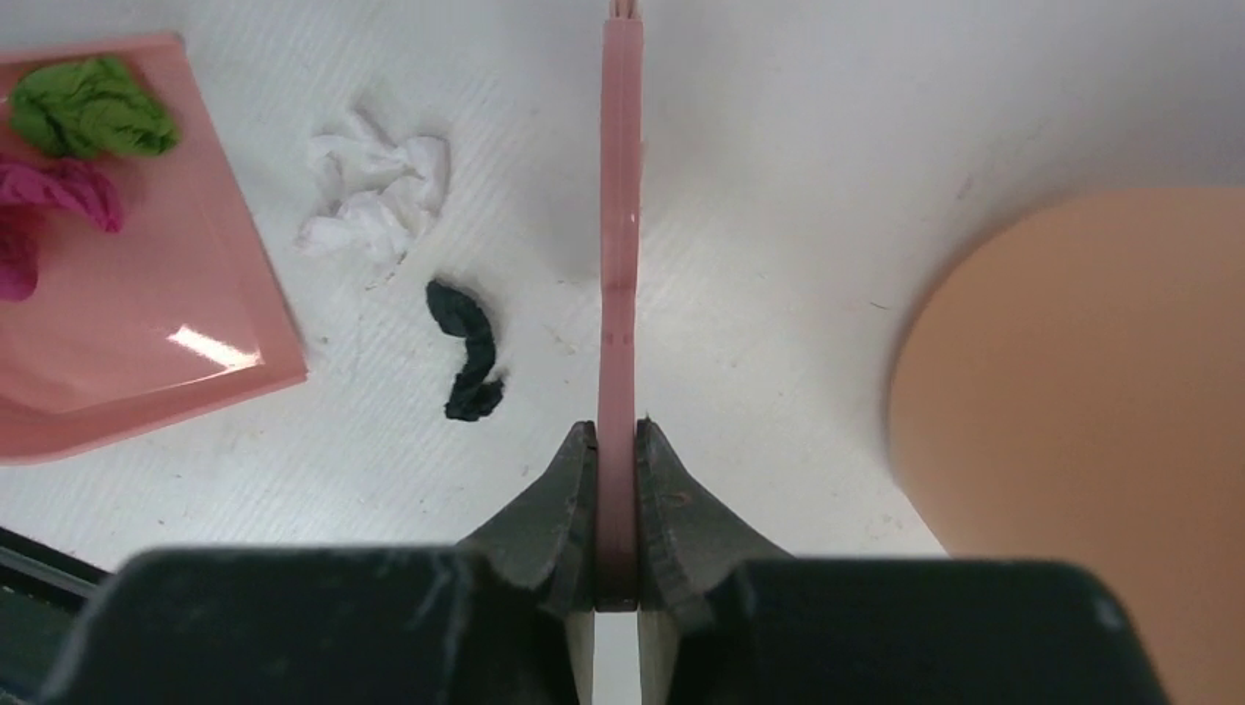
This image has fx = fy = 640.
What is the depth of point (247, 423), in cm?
30.1
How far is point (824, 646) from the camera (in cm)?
3.0
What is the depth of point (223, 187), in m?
0.264
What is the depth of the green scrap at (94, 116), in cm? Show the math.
True size: about 3.7 cm
Edges: (90, 57), (97, 158)
Apparent size = sqrt((97 - 90)^2 + (158 - 57)^2) = 101 px
Distance = focal length * true size / apparent size = 640 * 3.7 / 101 = 23.4 cm
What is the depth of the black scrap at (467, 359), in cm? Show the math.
True size: about 6.5 cm
Edges: (456, 288), (478, 421)
Apparent size = sqrt((478 - 456)^2 + (421 - 288)^2) = 135 px
Distance = focal length * true size / apparent size = 640 * 6.5 / 135 = 30.8 cm
